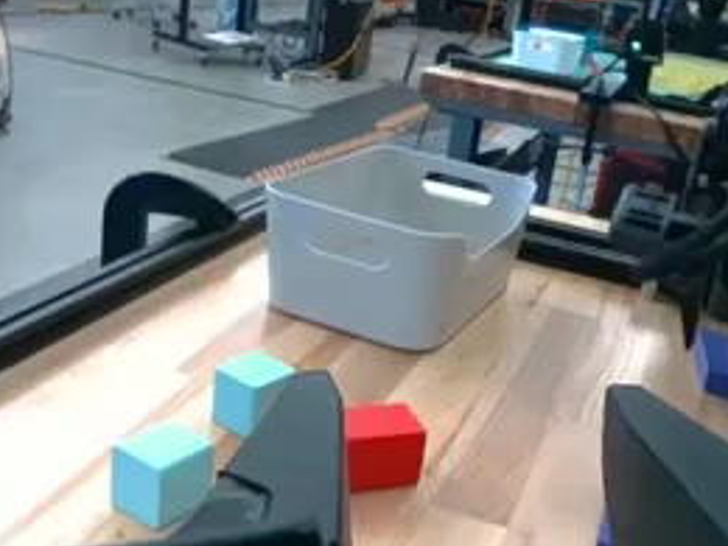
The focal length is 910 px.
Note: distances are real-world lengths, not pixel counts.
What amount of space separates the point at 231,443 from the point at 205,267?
0.770 feet

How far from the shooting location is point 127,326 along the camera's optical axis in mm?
559

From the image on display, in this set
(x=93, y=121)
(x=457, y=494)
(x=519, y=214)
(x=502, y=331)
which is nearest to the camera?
(x=457, y=494)

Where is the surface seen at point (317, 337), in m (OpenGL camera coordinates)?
(-0.027, -0.040, -0.572)

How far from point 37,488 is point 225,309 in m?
0.21

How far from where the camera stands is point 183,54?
545.1cm

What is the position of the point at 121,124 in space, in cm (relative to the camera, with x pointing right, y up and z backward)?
(-107.5, 67.0, -424.0)

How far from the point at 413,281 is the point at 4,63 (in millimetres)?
4192

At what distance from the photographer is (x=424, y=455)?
17.94 inches

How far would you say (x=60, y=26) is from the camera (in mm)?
5323

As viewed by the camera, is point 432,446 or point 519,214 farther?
point 519,214

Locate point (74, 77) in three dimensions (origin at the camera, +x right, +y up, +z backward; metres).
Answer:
(-1.458, 1.001, -4.819)

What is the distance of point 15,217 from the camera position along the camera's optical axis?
123.78 inches

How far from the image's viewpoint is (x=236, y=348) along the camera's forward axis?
21.51 inches

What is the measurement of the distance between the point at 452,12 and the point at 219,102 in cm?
126.2

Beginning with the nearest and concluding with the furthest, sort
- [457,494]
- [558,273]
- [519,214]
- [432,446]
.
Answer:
[457,494]
[432,446]
[519,214]
[558,273]

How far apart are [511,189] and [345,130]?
355.2 cm

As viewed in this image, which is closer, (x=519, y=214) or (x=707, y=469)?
(x=707, y=469)

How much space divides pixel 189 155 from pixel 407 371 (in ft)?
11.46

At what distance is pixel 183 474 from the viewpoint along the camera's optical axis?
385 millimetres

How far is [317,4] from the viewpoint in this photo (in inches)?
182.95

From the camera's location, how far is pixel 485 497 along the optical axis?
1.400ft

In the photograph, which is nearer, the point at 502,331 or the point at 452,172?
the point at 502,331
